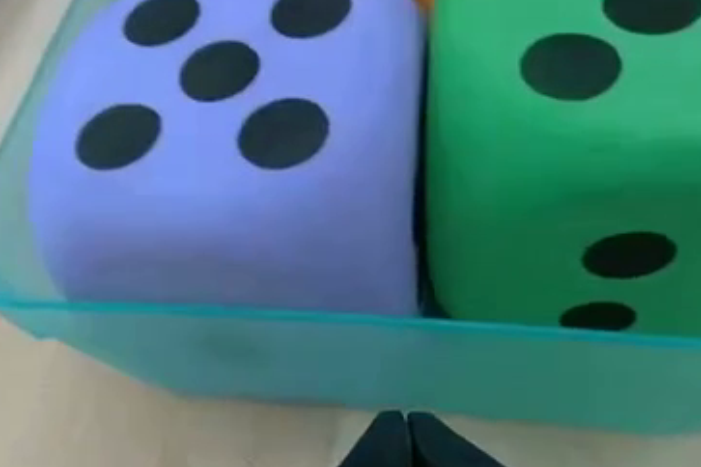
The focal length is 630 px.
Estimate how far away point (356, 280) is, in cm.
11.7
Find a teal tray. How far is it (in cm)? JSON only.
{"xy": [647, 384], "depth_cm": 12.5}
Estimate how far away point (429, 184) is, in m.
0.12
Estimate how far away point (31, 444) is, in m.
0.18
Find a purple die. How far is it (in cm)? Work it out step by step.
Pixel: (228, 143)
Edge pixels: (38, 134), (416, 143)
Size in pixels = sqrt((416 - 38)^2 + (143 - 134)^2) = 378 px
Real size: about 7.2 cm
Depth = focal length * real size / size in pixels = 630 * 7.2 / 378 = 12.0 cm
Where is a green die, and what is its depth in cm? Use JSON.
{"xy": [661, 105], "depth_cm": 9.9}
